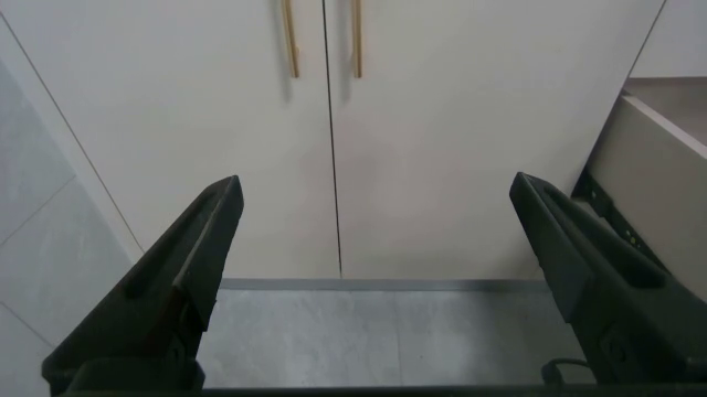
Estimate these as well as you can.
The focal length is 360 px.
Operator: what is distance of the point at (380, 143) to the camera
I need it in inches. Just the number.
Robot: 22.9
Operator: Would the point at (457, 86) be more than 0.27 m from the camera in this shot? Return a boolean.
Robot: true
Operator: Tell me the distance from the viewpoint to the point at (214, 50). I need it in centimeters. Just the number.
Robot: 47.9
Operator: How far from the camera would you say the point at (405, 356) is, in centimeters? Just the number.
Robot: 81.2
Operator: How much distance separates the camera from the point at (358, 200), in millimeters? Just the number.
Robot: 663
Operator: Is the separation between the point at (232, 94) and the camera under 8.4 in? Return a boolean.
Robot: false
